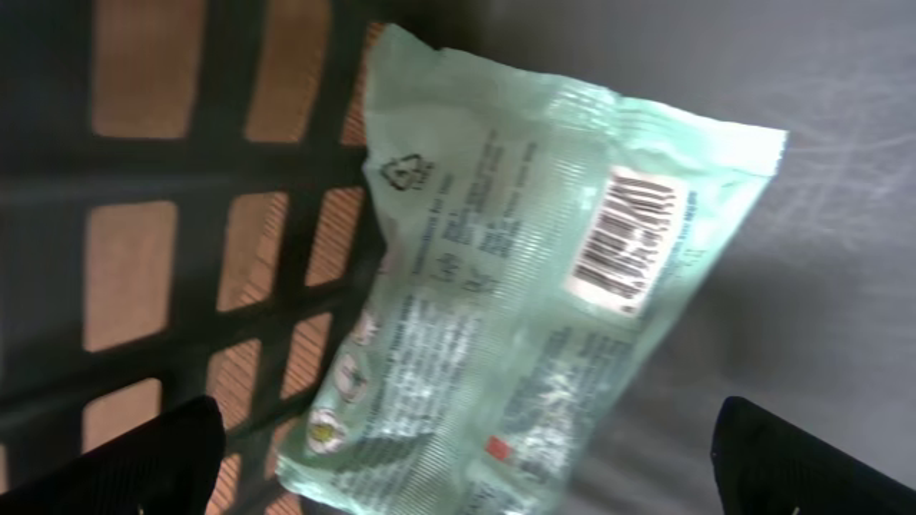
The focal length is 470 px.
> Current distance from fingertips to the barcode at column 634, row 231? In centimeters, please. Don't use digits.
Five centimetres.
